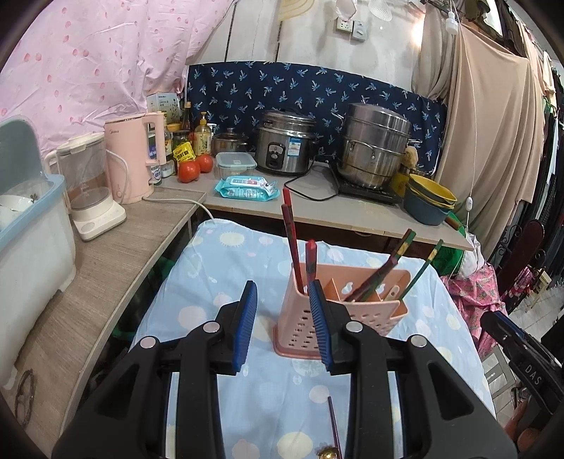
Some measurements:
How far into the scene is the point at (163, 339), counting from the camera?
Somewhere near 27.0 centimetres.
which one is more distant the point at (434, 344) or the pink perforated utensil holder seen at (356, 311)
I'd go with the point at (434, 344).
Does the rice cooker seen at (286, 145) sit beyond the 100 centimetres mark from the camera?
No
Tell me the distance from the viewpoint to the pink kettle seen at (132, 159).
Roughly 45.4 centimetres from the viewpoint.
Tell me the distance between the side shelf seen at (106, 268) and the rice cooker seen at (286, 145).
72.5 centimetres
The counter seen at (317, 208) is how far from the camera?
Estimated at 68.2 centimetres.
